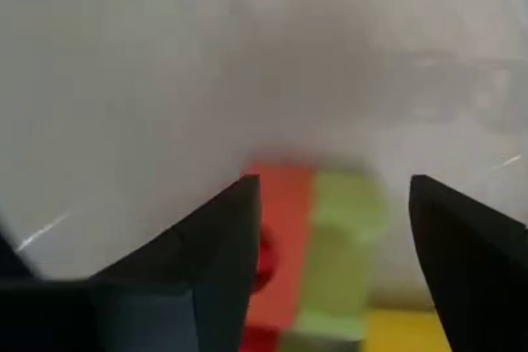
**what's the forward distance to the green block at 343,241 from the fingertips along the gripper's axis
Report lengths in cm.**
4.4 centimetres

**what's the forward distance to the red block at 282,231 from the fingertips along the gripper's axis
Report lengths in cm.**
4.0 centimetres

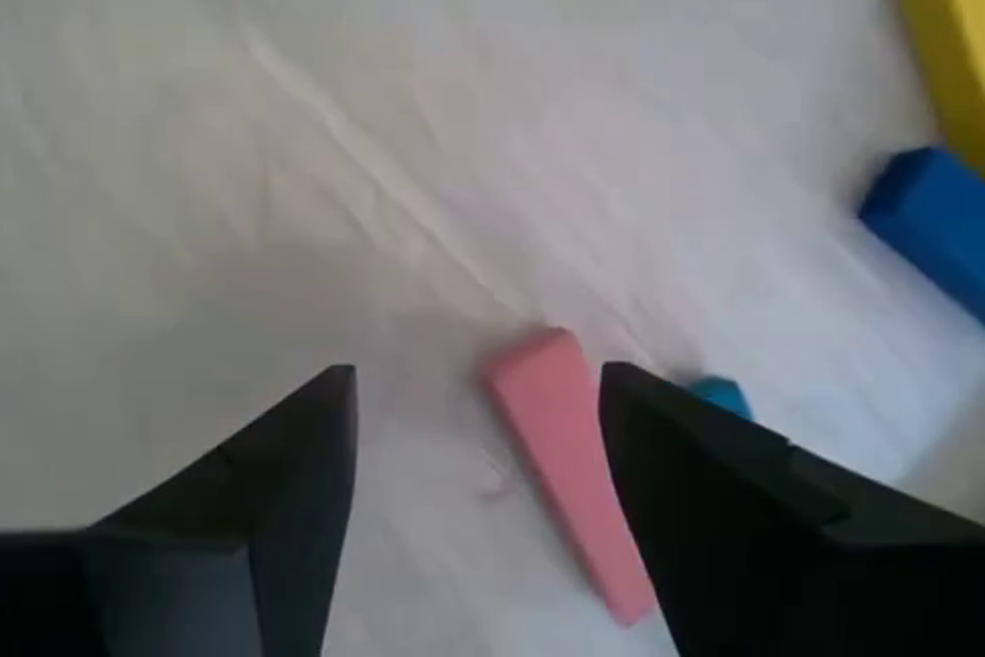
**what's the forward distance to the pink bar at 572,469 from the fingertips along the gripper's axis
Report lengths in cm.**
4.5 centimetres

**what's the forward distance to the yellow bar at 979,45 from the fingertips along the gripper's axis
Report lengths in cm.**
10.3 centimetres

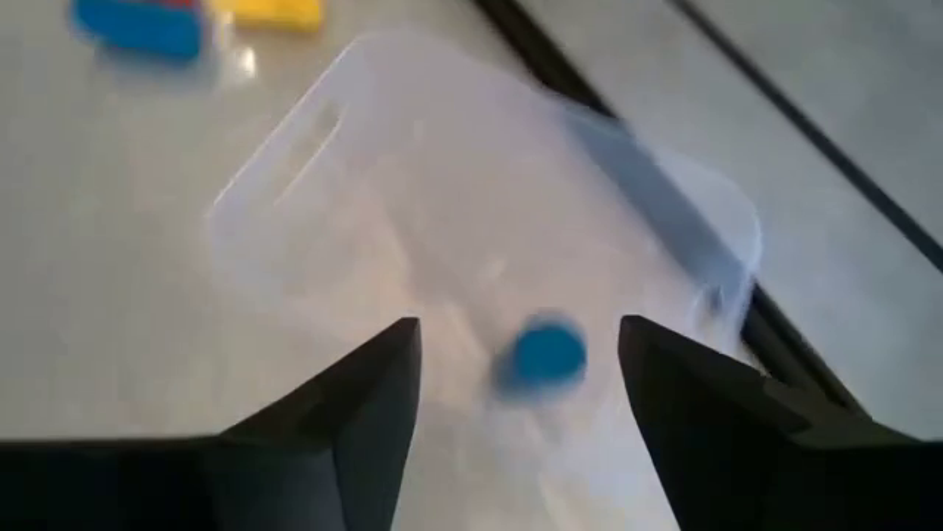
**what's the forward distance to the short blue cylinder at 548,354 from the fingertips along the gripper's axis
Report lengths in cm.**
6.8 centimetres

